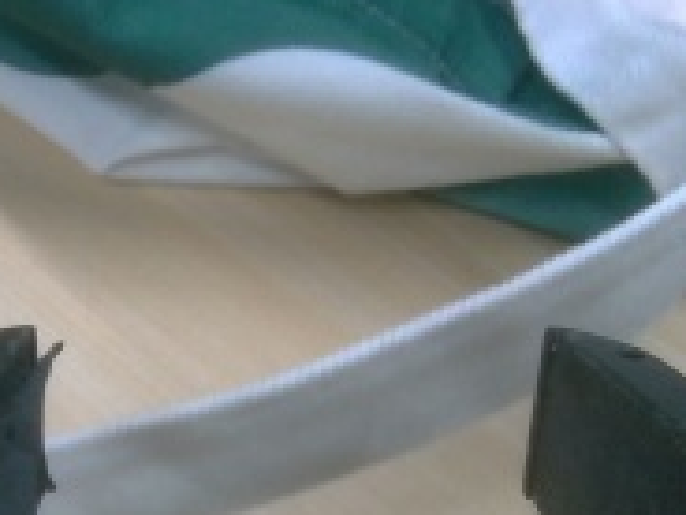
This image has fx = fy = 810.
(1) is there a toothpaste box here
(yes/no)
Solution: no
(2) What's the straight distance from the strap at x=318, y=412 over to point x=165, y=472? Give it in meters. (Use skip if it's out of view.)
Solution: The distance from the strap at x=318, y=412 to point x=165, y=472 is 0.026 m.
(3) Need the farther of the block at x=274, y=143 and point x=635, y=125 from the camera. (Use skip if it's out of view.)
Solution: skip
